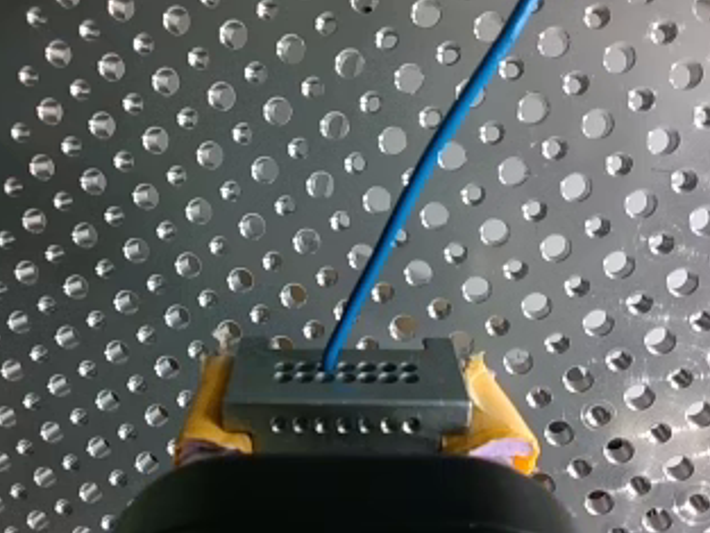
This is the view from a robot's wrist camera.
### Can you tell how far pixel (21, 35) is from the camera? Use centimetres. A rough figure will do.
24 cm

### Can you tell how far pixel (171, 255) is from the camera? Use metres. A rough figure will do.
0.24 m

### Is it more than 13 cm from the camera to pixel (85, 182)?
Yep

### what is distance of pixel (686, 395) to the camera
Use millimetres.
227 mm

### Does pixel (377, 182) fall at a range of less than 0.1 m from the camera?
Nope

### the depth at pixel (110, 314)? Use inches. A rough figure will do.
10 in

